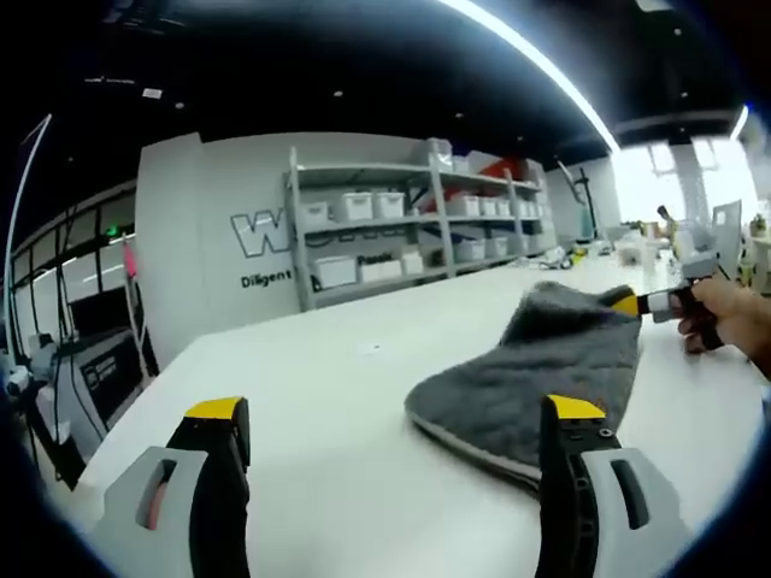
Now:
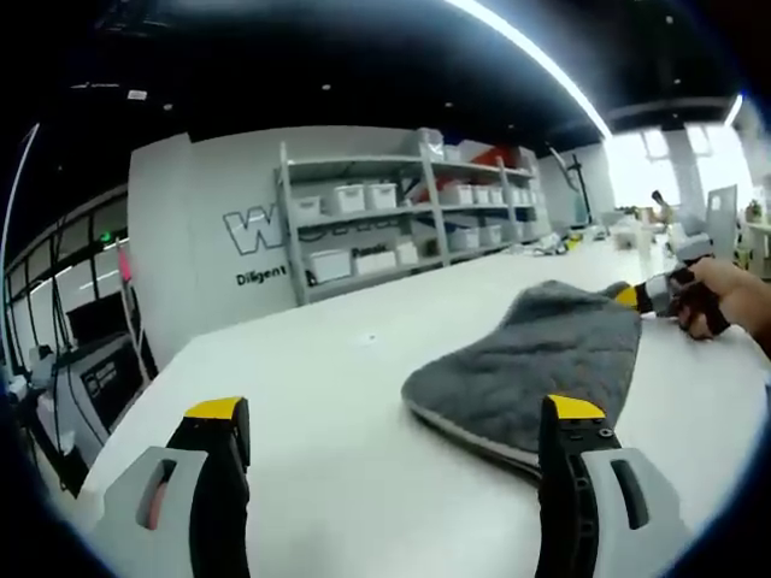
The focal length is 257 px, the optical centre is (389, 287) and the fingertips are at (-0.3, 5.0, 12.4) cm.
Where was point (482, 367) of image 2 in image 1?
[485, 382]
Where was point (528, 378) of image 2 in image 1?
[529, 393]
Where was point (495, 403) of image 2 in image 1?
[497, 417]
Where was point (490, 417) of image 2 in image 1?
[492, 430]
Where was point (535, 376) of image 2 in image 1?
[536, 391]
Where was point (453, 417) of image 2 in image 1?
[455, 430]
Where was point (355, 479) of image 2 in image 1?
[357, 486]
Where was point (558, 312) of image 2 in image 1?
[561, 325]
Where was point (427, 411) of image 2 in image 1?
[429, 423]
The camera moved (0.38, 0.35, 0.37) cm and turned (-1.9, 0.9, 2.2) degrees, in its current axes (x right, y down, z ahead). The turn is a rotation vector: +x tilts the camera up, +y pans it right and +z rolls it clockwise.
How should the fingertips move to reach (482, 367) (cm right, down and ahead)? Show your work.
In image 1: (485, 382)
Lens distortion: small
With the camera's turn undone = (485, 382) rotated by (1.9, -0.9, -2.2) degrees = (483, 368)
Parallax in x = 483 - 482 = 1 px, too small to triangulate
Estimated depth: about 21.9 cm
Right of the camera: about 8.6 cm
Down from the camera: about 7.4 cm
From the fingertips = (right, down, depth) - fingertips = (8.6, 7.4, 21.9) - (-0.3, 5.0, 12.4) = (8.9, 2.4, 9.5) cm
Would the fingertips close on that exact spot? no
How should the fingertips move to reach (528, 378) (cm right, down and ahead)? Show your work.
In image 1: (529, 393)
Lens distortion: too large to triangulate
Estimated depth: about 18.1 cm
Right of the camera: about 11.5 cm
Down from the camera: about 7.6 cm
From the fingertips = (right, down, depth) - fingertips = (11.5, 7.6, 18.1) - (-0.3, 5.0, 12.4) = (11.8, 2.6, 5.7) cm
Would the fingertips close on that exact spot? no
